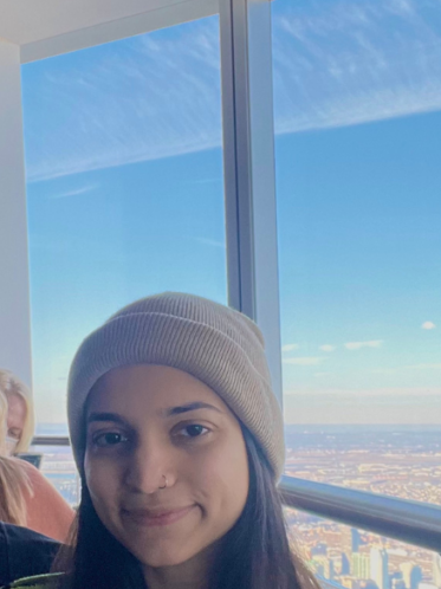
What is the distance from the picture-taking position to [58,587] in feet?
2.25

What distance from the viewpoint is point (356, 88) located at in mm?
963

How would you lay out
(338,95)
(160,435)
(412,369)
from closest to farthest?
1. (160,435)
2. (412,369)
3. (338,95)

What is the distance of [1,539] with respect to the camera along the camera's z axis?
0.77m

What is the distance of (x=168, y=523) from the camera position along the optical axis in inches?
26.2

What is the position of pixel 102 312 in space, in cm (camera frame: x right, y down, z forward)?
(-12, 2, 76)

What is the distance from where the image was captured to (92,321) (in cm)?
76

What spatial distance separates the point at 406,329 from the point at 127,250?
330 millimetres

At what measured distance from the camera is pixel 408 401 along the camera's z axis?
2.65 ft

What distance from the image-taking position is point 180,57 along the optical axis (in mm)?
1079

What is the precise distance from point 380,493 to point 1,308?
595 millimetres

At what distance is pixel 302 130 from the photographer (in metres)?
0.98

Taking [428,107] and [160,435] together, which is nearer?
[160,435]

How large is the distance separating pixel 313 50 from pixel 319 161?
16cm

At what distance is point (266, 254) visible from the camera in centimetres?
90

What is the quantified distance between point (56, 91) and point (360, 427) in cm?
58

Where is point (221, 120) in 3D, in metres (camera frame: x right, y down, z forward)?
(0.00, -0.22, 1.04)

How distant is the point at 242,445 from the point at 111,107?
1.72ft

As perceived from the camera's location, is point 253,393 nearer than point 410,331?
Yes

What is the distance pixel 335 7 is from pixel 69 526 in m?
0.70

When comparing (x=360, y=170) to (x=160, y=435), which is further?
(x=360, y=170)

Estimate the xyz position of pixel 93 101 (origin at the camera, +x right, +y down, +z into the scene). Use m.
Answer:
(-0.16, -0.24, 1.03)

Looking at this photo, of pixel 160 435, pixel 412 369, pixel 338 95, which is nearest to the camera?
pixel 160 435
